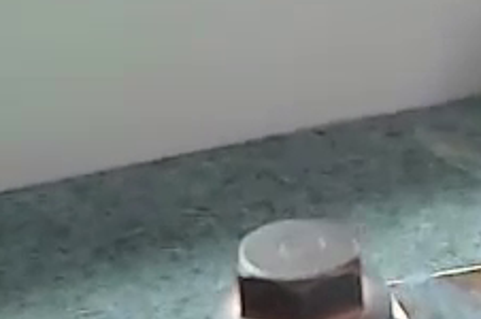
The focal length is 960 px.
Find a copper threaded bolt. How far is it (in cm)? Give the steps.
Position in the image: (296, 264)
Edge pixels: (239, 276), (362, 276)
Size in the image = 362 − 239 = 123 px
Real size ≈ 1.5 cm
Depth = focal length × real size / size in the image = 960 × 1.5 / 123 = 11.7 cm
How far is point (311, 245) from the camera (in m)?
0.12
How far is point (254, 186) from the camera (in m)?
0.49
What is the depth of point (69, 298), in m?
0.41
